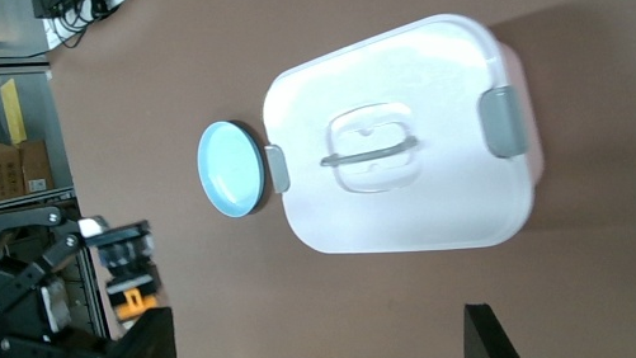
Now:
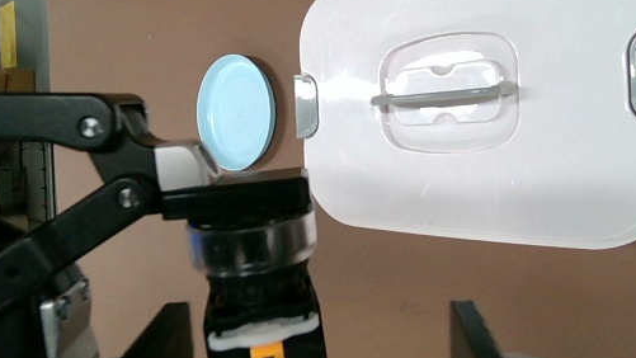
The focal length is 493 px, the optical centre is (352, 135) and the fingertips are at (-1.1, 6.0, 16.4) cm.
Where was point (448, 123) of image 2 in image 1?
[378, 170]
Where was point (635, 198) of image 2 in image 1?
[503, 208]
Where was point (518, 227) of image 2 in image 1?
[438, 238]
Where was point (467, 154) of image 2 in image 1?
[395, 190]
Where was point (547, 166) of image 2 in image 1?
[446, 193]
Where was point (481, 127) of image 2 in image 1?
[400, 170]
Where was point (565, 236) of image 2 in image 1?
[468, 239]
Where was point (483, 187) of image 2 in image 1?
[409, 213]
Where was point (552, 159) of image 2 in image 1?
[448, 188]
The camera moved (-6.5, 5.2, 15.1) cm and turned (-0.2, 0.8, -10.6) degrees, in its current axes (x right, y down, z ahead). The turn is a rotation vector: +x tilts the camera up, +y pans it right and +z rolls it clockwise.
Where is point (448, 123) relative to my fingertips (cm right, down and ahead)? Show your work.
Same point in image 1: (378, 170)
Lens distortion: small
Corrected for the turn = (378, 170) rotated by (0.2, -0.8, 10.6) degrees = (364, 172)
Shift in x = 364 - 448 = -84 px
Pixels from centre = 364 - 352 = 12 px
Depth = (focal length * move right - pixels from centre * move ahead) / shift = (493 * (-6.5) - 12 * 15.1) / (-84) = (-3204.5 - 181.2) / (-84) = -3385.7 / (-84) = 40.3 cm
Right of the camera = (x - centre x) * depth / focal length = (448 - 352) * 40.3 / 493 = 7.8 cm
Down from the camera = (y - centre y) * depth / focal length = (123 - 135) * 40.3 / 493 = -1.0 cm
From the fingertips = (right, down, depth) - fingertips = (7.8, -1.0, 40.3) - (-1.1, 6.0, 16.4) = (8.9, -7.0, 23.9) cm
Would closing now pinch that exact spot? no
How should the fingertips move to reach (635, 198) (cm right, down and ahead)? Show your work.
Same point in image 1: (503, 208)
Lens distortion: small
Corrected for the turn = (503, 208) rotated by (0.2, -0.8, 10.6) degrees = (480, 232)
Shift in x = 480 - 635 = -155 px
Pixels from centre = 480 - 352 = 128 px
Depth = (focal length * move right - pixels from centre * move ahead) / shift = (493 * (-6.5) - 128 * 15.1) / (-155) = (-3204.5 - 1932.8) / (-155) = -5137.3 / (-155) = 33.1 cm
Right of the camera ≈ 19.2 cm
Down from the camera ≈ 4.3 cm
From the fingertips = (right, down, depth) - fingertips = (19.2, 4.3, 33.1) - (-1.1, 6.0, 16.4) = (20.3, -1.7, 16.7) cm
Would closing now pinch that exact spot? no
